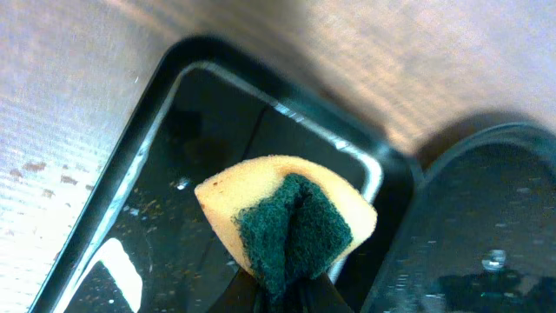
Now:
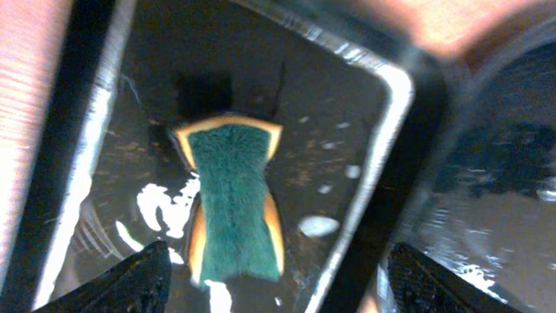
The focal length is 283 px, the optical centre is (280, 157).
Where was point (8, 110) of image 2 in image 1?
[49, 165]
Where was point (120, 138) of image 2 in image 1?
[141, 196]
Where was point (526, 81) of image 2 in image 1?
[465, 172]
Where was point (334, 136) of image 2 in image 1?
hidden
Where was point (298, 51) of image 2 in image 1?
[298, 137]
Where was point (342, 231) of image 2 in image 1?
hidden
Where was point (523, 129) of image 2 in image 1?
[465, 209]
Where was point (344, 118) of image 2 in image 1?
hidden
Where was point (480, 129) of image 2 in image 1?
[433, 207]
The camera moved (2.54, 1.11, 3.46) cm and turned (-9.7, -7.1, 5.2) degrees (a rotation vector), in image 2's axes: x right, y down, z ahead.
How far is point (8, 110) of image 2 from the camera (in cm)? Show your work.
Match in image 1: (49, 165)
Lens distortion: small
Corrected for the turn = (49, 165) rotated by (9.7, 7.1, -5.2) degrees = (101, 136)
Disparity in x = 101 - 8 = 93 px
Pixels from centre = 101 - 280 = -179 px
Depth = (focal length × move right - pixels from centre × move ahead) / disparity = (283 × 2.54 - (-179) × 3.46) / 93 = (718.82 - (-619.34)) / 93 = 1338.16 / 93 = 14.4 cm
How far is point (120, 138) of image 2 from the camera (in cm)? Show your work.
Match in image 1: (141, 196)
Lens distortion: small
Corrected for the turn = (141, 196) rotated by (9.7, 7.1, -5.2) degrees = (185, 157)
Disparity in x = 185 - 120 = 65 px
Pixels from centre = 185 - 280 = -95 px
Depth = (focal length × move right - pixels from centre × move ahead) / disparity = (283 × 2.54 - (-95) × 3.46) / 65 = (718.82 - (-328.7)) / 65 = 1047.52 / 65 = 16.1 cm
